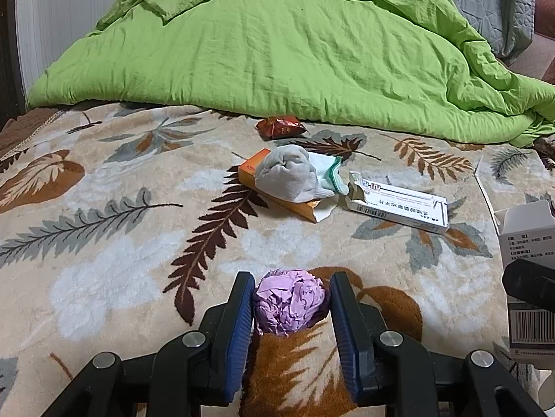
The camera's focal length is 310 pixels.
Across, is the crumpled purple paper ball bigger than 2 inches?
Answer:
No
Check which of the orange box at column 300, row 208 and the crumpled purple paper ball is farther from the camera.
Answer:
orange box
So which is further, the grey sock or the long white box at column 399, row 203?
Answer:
long white box
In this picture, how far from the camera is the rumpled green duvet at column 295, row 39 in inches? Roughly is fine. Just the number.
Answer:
21
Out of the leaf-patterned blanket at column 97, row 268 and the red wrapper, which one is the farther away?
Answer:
red wrapper
